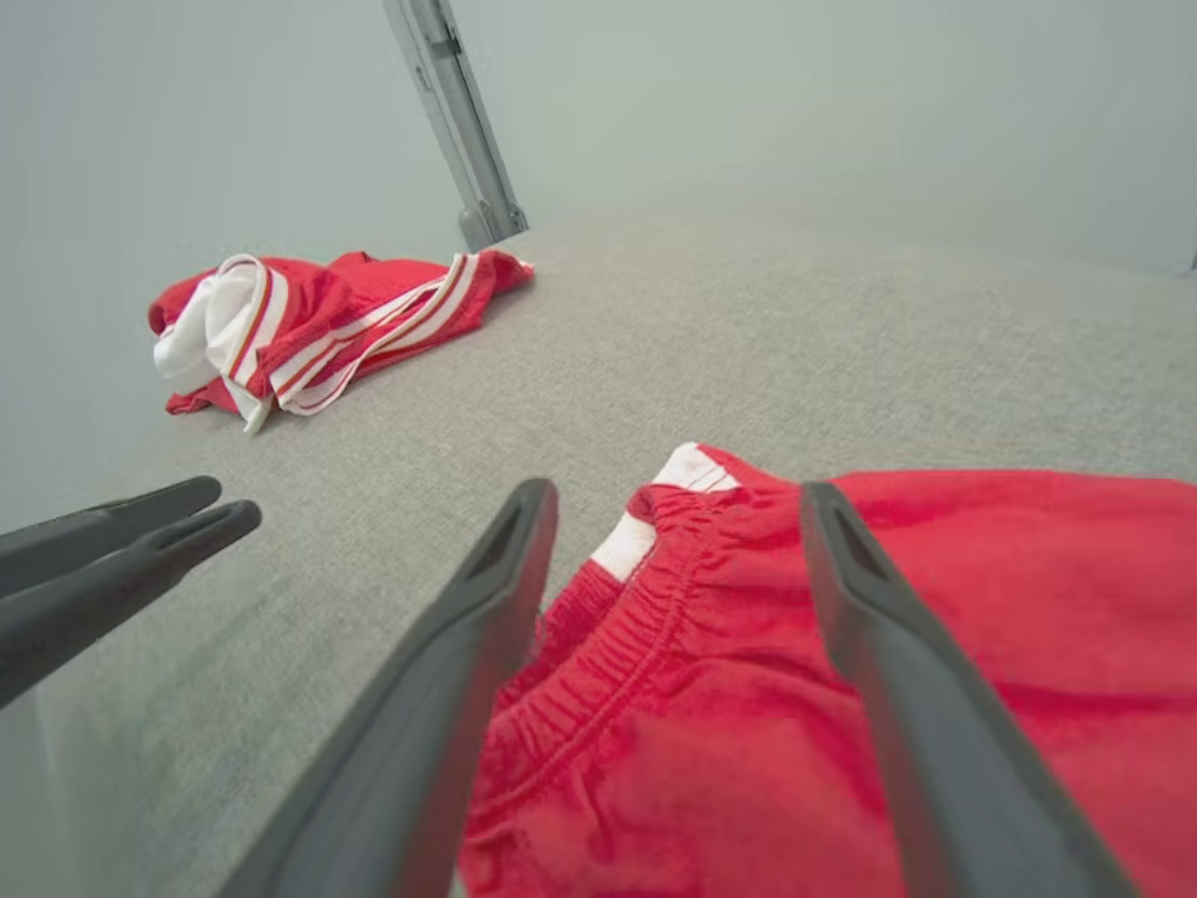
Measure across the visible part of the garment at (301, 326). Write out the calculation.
Actual size ≈ 22.0 cm
Edges: (158, 369), (522, 262)
Size in pixels = √((522 - 158)² + (369 - 262)²) = 379 px
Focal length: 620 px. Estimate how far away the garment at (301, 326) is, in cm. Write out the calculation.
Depth = focal length × actual size / size in pixels = 620 × 22.0 / 379 = 36.0 cm
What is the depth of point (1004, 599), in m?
0.121
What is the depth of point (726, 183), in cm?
75.8
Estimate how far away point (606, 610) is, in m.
0.174
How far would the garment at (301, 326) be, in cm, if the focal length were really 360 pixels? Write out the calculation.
Depth = focal length × actual size / size in pixels = 360 × 22.0 / 379 = 20.9 cm
